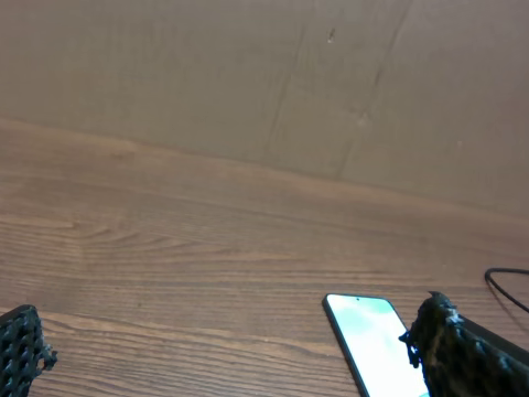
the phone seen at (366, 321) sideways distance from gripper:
14.1 centimeters to the right
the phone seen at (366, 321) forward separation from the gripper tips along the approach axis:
18.8 centimeters
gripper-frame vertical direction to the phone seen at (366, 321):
down
